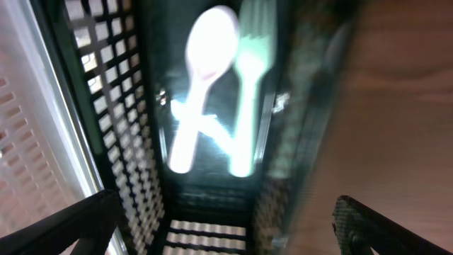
In image space from the wrist cam, does the gripper go up or down toward the white plastic utensil at (211, 48)?
Answer:
up
In image space from the wrist cam, does the gripper go up or down toward the white plastic fork at (255, 57)?
Answer:
up
In image space from the wrist cam, does the gripper go up or down toward the black basket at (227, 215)?
Answer:
down
